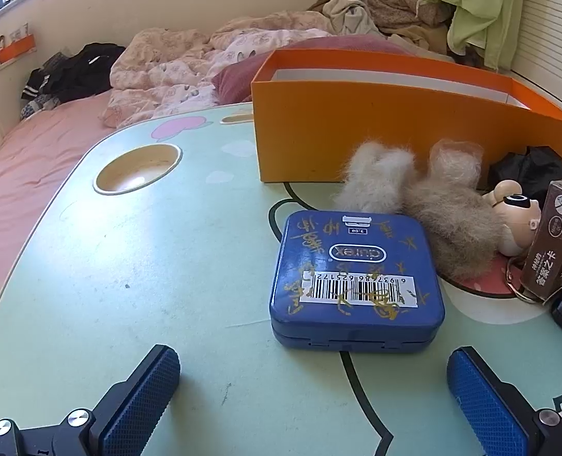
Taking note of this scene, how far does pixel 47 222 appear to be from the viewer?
21.6 cm

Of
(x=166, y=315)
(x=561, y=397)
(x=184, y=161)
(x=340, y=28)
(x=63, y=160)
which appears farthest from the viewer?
(x=340, y=28)

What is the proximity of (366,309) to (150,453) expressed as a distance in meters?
0.093

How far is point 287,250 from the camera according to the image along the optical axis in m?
0.112

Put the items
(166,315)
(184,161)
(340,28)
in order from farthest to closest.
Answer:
(340,28) → (184,161) → (166,315)

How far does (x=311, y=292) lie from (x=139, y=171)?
0.750ft

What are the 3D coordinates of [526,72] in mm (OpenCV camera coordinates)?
(845, -601, 795)

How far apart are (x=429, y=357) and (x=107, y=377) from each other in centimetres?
13.6

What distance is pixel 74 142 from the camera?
781mm

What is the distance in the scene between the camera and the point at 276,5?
116.3cm

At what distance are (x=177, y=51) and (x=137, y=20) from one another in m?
0.372

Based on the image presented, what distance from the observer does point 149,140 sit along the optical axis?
30.2 centimetres

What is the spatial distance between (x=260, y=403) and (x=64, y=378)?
0.322 ft

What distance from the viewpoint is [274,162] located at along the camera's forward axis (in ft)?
0.664

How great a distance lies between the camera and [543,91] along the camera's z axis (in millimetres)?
739

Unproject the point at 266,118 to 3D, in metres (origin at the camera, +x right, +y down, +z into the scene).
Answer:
(-0.009, -0.064, 0.179)

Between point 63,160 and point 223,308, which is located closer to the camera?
point 223,308

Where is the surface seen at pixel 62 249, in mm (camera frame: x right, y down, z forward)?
(-155, 10, 188)

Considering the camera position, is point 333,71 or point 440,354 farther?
point 333,71

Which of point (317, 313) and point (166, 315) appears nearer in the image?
point (317, 313)

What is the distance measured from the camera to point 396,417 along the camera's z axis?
91 millimetres

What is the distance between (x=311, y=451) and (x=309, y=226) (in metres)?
0.080

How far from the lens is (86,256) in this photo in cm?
18.0
